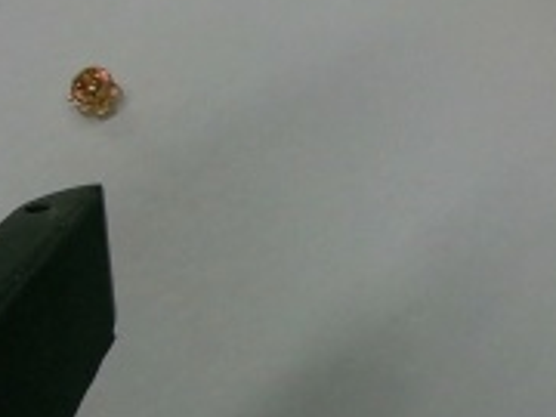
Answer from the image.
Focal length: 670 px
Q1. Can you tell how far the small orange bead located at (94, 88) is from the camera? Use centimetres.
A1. about 18.5 cm

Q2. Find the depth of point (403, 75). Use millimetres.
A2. about 183 mm

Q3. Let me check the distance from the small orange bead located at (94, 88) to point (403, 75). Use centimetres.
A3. about 8.5 cm

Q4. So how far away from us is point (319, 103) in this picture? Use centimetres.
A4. about 18.2 cm

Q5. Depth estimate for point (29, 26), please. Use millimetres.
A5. about 209 mm

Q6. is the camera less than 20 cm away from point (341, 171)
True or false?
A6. true

